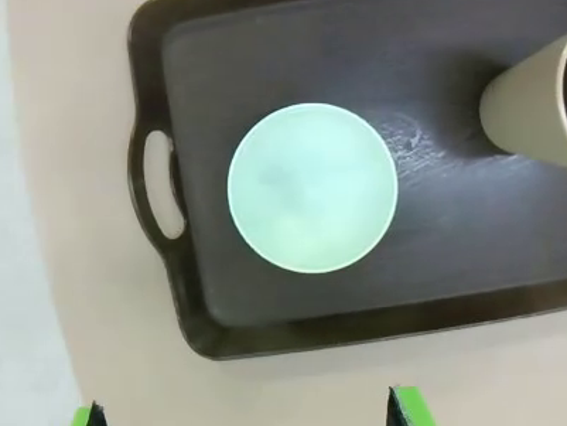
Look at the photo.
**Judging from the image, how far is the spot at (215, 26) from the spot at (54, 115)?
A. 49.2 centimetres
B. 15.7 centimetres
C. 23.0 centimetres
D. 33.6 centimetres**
B

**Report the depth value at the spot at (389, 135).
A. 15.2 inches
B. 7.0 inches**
A

